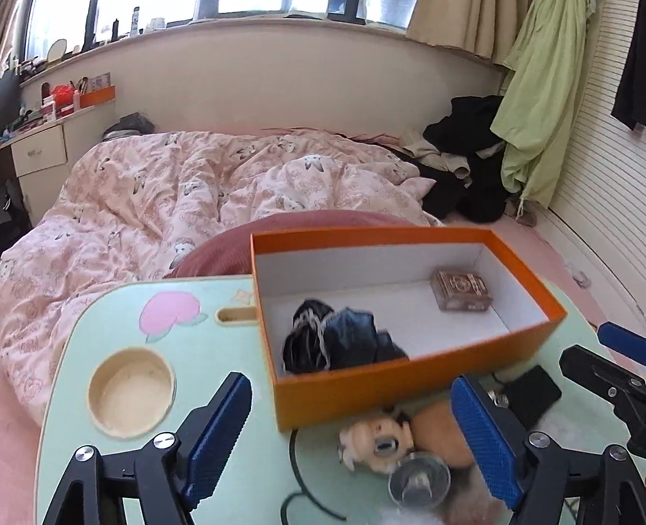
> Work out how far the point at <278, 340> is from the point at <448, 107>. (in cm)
About 139.5cm
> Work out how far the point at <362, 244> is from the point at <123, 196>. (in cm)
About 73.6cm
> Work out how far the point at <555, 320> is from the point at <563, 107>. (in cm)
About 96.2cm
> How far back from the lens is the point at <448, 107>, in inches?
About 47.6in
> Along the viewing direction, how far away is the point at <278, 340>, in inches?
About 8.8in
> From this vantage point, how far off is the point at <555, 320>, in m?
About 0.184m
